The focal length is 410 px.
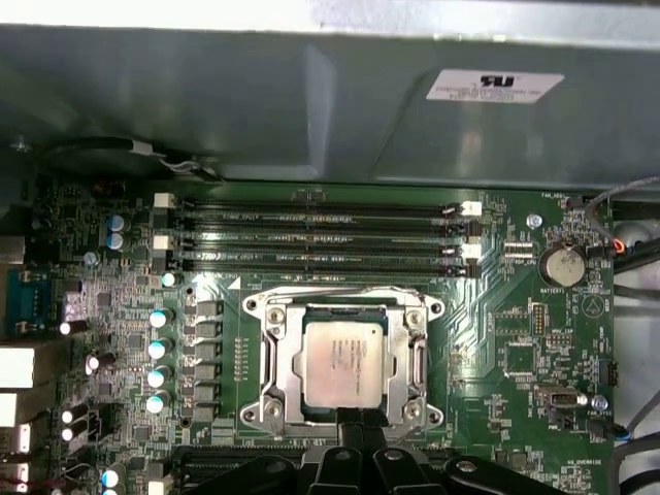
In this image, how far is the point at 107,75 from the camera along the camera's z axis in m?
0.11

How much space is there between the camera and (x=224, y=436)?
20.4 centimetres

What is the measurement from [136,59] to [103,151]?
77mm

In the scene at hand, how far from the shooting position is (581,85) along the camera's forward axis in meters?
0.10

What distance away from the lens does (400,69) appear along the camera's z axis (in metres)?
0.10

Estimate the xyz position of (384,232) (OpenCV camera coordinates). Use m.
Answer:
(0.028, -0.010, 0.209)

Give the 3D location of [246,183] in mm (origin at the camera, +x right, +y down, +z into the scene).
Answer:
(-43, -36, 210)

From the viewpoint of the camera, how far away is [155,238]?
0.622 ft

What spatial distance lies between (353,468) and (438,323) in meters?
0.13

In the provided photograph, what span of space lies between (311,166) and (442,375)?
125 mm

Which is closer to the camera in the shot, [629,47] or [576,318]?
[629,47]

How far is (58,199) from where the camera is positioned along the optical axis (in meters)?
0.21

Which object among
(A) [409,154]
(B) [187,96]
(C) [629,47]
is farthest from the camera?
(A) [409,154]

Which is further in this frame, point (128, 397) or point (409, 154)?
point (128, 397)

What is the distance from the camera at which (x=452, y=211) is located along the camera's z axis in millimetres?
205

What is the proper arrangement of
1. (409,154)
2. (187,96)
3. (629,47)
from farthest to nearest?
(409,154)
(187,96)
(629,47)

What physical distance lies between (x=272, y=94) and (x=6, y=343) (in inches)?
6.49

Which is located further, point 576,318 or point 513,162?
point 576,318

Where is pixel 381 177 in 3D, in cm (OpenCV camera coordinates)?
(2.6, -3.8, 20.5)

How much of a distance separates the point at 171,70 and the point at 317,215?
113mm

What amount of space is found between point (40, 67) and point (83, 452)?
176 millimetres

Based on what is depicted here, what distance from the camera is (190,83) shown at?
0.11 metres

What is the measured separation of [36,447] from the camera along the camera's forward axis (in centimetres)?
19.2
